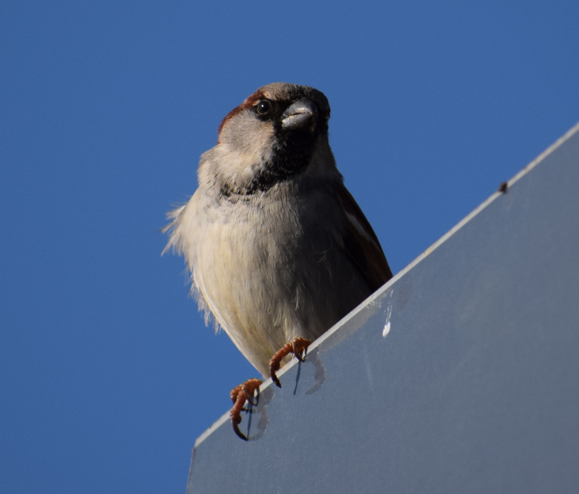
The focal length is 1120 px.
From where the picture was taken, the surface at [309, 284] is about 0.34 meters away.
From where the picture was taken, the house sparrow near [275, 231] is about 0.33 meters away.
Measured from the camera, the surface at [239, 284] is 0.33 meters away.
The surface at [303, 120] has a depth from the camera of 0.37 meters.
The surface at [266, 161] has a depth from the camera of 0.36 meters.
